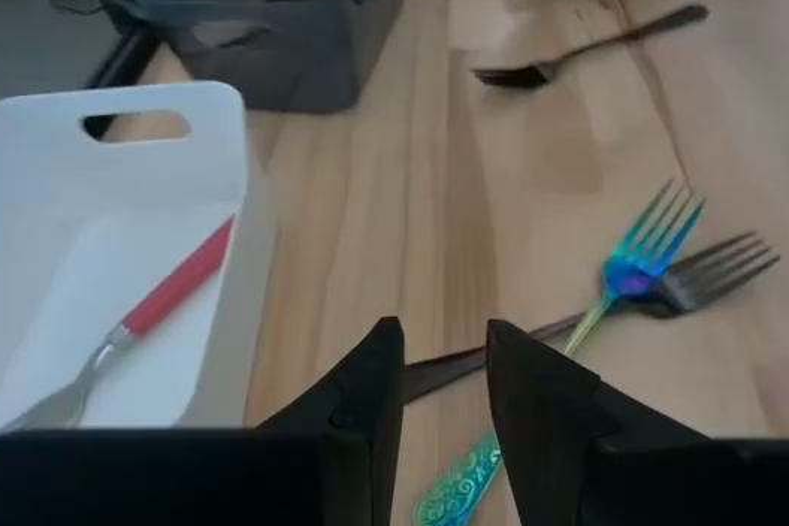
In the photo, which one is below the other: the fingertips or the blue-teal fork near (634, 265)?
In the photo, the fingertips are below the blue-teal fork near (634, 265).
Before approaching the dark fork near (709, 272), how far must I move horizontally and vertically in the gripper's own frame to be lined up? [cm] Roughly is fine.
Aligning the claw with the dark fork near (709, 272) in the gripper frame takes 14 cm to the right and 3 cm down.
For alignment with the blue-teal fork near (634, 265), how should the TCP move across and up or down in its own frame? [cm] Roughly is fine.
You'd move 10 cm to the right and 3 cm down.
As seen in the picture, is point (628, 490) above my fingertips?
No.
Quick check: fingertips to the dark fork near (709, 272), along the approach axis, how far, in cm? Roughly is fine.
Still 13 cm.
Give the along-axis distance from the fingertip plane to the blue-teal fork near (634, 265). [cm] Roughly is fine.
Something like 13 cm.
